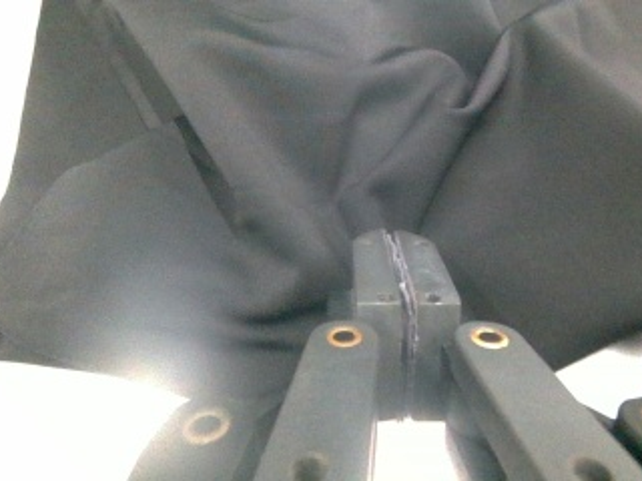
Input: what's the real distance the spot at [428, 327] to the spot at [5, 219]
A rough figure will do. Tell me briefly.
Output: I'd say 104 mm.
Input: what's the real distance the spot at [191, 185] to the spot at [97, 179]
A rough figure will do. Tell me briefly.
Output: I'd say 26 mm.
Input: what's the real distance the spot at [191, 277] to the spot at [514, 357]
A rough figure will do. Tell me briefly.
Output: I'd say 87 mm.
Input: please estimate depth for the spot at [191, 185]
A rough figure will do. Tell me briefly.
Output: I'd estimate 133 mm.
